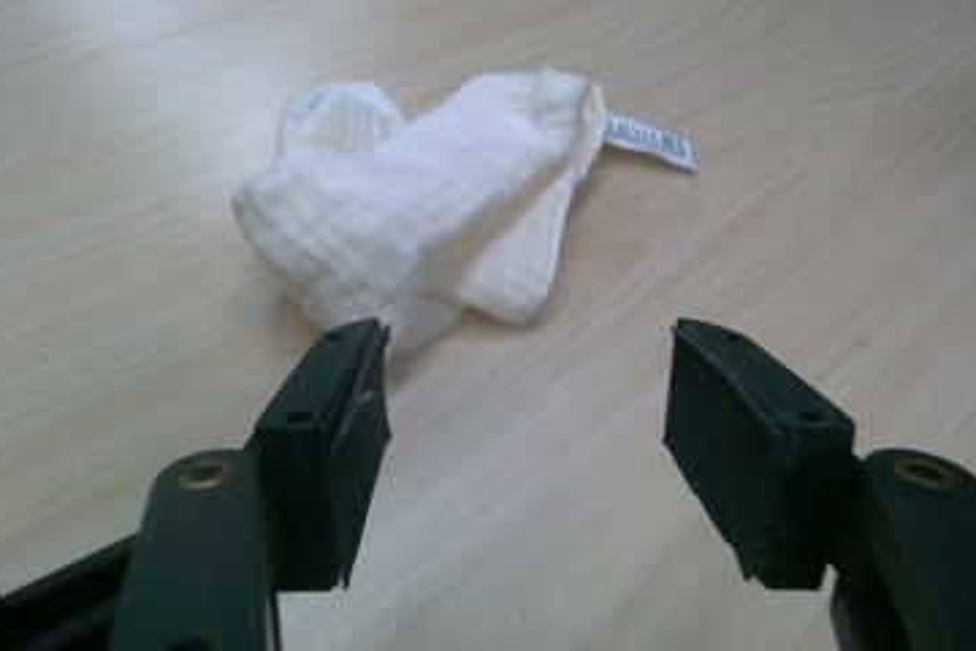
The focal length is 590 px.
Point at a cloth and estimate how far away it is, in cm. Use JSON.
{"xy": [427, 204], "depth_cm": 19.9}
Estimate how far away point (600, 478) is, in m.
0.191
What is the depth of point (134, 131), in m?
0.269
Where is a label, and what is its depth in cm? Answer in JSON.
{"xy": [646, 139], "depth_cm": 29.6}
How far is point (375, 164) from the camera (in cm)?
21.1
